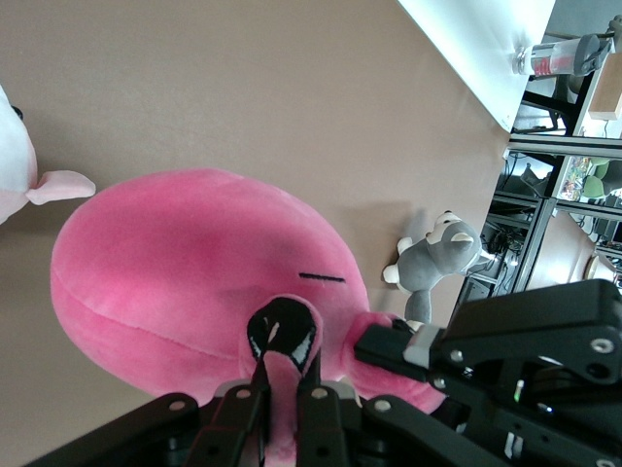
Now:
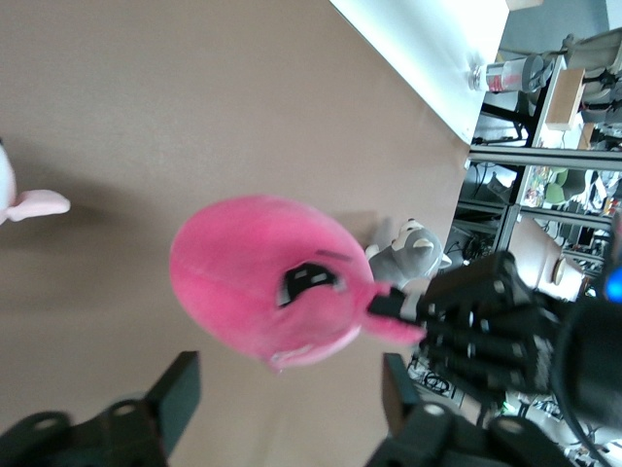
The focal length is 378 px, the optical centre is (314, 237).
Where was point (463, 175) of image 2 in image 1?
[500, 165]
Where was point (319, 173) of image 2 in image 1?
[354, 160]
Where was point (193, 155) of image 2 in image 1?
[225, 137]
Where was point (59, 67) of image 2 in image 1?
[85, 36]
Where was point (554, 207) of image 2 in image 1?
[591, 201]
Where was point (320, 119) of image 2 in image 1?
[357, 101]
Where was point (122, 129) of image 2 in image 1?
[151, 107]
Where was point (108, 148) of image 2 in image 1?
[136, 127]
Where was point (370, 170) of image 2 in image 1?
[407, 158]
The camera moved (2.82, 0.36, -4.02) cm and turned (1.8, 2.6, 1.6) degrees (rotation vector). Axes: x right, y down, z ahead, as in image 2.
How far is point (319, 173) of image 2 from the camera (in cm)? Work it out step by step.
Match in image 1: (354, 160)
Lens distortion: small
Corrected for the turn = (354, 160) rotated by (-1.8, -2.6, -1.6) degrees = (335, 172)
Disparity in x = 335 − 319 = 16 px
Pixels from centre = 335 − 314 = 21 px
Depth = (focal length × move right − pixels from centre × move ahead) ÷ disparity = (378 × 2.82 − 21 × (-4.02)) ÷ 16 = (1065.96 − (-84.42)) ÷ 16 = 1150.38 ÷ 16 = 71.9 cm
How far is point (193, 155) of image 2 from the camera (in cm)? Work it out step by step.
Match in image 1: (225, 137)
Lens distortion: small
Corrected for the turn = (225, 137) rotated by (-1.8, -2.6, -1.6) degrees = (205, 151)
Disparity in x = 205 − 193 = 12 px
Pixels from centre = 205 − 314 = -109 px
Depth = (focal length × move right − pixels from centre × move ahead) ÷ disparity = (378 × 2.82 − (-109) × (-4.02)) ÷ 12 = (1065.96 − 438.18) ÷ 12 = 627.78 ÷ 12 = 52.3 cm
